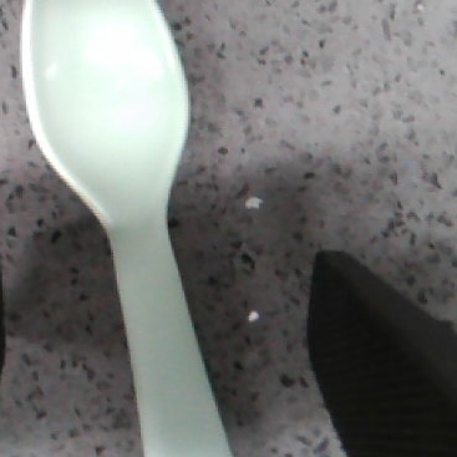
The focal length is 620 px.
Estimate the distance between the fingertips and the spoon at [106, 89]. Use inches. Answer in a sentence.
Distance from the claw tips to the spoon at [106, 89] is estimated at 1.7 in.
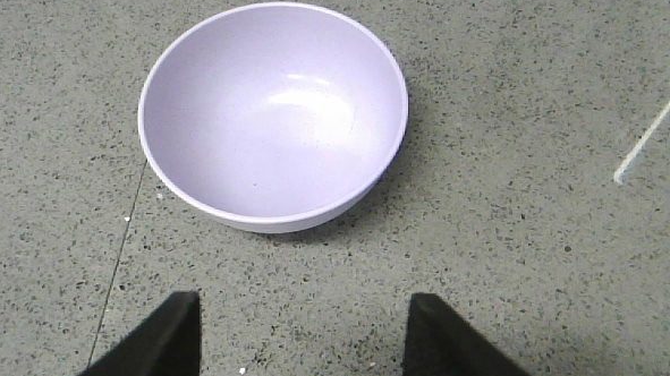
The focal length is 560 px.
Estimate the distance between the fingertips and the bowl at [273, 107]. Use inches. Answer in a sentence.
Distance from the claw tips to the bowl at [273, 107] is estimated at 9.1 in.
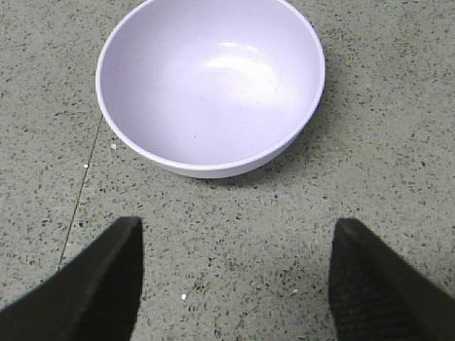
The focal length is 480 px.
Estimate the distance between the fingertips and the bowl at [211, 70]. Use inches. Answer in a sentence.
Distance from the claw tips to the bowl at [211, 70] is estimated at 9.1 in.
